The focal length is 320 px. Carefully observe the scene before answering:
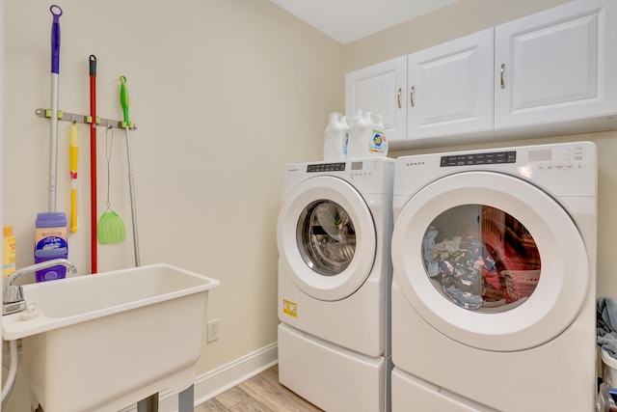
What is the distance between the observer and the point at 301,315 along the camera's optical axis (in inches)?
65.0

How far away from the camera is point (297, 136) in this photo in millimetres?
2197

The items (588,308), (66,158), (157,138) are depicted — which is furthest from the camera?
(157,138)

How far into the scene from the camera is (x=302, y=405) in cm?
163

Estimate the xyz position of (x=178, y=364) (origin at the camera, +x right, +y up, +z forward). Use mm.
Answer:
(-422, -514, 1042)

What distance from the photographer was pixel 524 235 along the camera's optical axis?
1.16 metres

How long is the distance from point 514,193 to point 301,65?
165 centimetres

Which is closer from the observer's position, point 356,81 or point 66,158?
point 66,158

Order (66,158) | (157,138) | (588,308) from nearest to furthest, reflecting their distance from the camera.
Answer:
(588,308) < (66,158) < (157,138)

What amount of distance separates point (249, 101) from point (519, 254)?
1542 mm

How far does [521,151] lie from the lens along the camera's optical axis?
110cm

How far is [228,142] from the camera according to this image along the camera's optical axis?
1777 mm

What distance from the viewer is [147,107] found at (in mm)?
1449

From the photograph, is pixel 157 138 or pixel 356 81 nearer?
pixel 157 138

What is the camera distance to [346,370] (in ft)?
4.80

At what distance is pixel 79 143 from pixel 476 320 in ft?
5.38

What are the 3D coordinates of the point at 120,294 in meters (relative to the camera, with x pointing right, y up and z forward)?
(-0.73, -0.34, 1.24)

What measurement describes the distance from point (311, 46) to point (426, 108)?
99 centimetres

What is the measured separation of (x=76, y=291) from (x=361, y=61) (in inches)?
90.9

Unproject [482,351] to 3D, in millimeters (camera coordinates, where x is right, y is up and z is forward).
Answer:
(616, -516, 1135)

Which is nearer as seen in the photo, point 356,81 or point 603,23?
point 603,23

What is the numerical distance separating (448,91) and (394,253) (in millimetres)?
1017

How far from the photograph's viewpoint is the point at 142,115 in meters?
1.43
